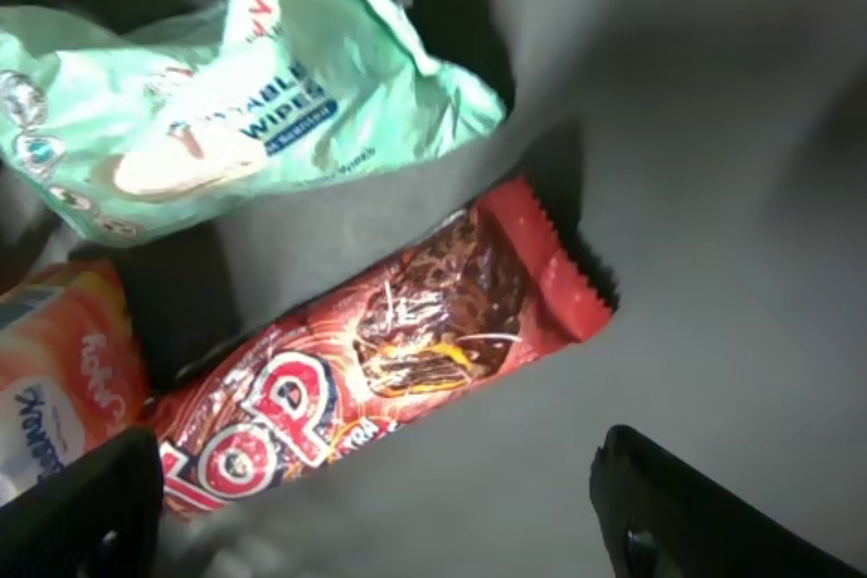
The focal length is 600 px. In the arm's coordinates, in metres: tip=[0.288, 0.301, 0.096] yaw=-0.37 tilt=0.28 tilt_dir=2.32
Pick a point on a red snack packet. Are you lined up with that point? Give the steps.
Red snack packet: pixel (478, 300)
Where the gripper would land: (432, 308)
Offset right in the image ≈ 0.011 m
Offset up in the image ≈ 0.003 m
Image right, in the arm's axes = (cos(yaw), sin(yaw)) = (cos(-0.37), sin(-0.37)) = (0.932, -0.362)
Image up, in the arm's axes = (-sin(yaw), cos(yaw)) = (0.362, 0.932)
Move = offset right × image right + offset up × image up = 0.011 × (0.932, -0.362) + 0.003 × (0.362, 0.932) = (0.011, -0.001) m
Goal = tip + move = (0.288, 0.301) + (0.011, -0.001) = (0.299, 0.300) m
Distance to move = √(0.011² + (-0.001)²) = 0.011 m
Lined up (within 0.02 m)? 0.011 < 0.02, so yes
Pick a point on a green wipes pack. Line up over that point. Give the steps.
Green wipes pack: pixel (280, 92)
Where the gripper would land: (432, 308)
Offset right in the image ≈ -0.027 m
Offset up in the image ≈ 0.054 m
Image right, in the arm's axes = (cos(yaw), sin(yaw)) = (cos(-0.37), sin(-0.37)) = (0.932, -0.362)
Image up, in the arm's axes = (-sin(yaw), cos(yaw)) = (0.362, 0.932)
Move = offset right × image right + offset up × image up = -0.027 × (0.932, -0.362) + 0.054 × (0.362, 0.932) = (-0.006, 0.060) m
Goal = tip + move = (0.288, 0.301) + (-0.006, 0.060) = (0.282, 0.361) m
Distance to move = √((-0.006)² + 0.060²) = 0.060 m
Lined up already (within 0.02 m)? 0.060 ≥ 0.02, so no
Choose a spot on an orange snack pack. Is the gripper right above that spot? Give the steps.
Orange snack pack: pixel (0, 397)
Where the gripper would land: (432, 308)
Offset right in the image ≈ -0.094 m
Offset up in the image ≈ -0.016 m
Image right, in the arm's axes = (cos(yaw), sin(yaw)) = (cos(-0.37), sin(-0.37)) = (0.932, -0.362)
Image up, in the arm's axes = (-sin(yaw), cos(yaw)) = (0.362, 0.932)
Move = offset right × image right + offset up × image up = -0.094 × (0.932, -0.362) + (-0.016) × (0.362, 0.932) = (-0.093, 0.019) m
Goal = tip + move = (0.288, 0.301) + (-0.093, 0.019) = (0.195, 0.320) m
Distance to move = √((-0.093)² + 0.019²) = 0.095 m
Lined up (within 0.02 m)? 0.095 ≥ 0.02, so no
